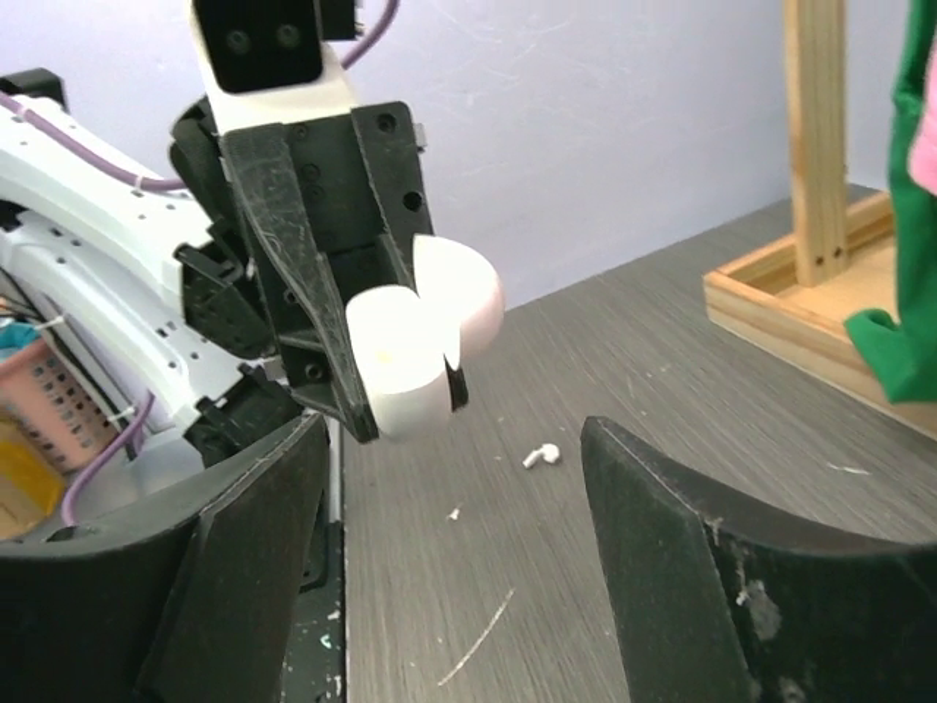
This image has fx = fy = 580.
forward gap from the fingertips along the gripper's pointing direction to the green garment at (905, 366) ... 137 millimetres
the green garment at (905, 366) lateral offset relative to the gripper ... 273 millimetres to the right
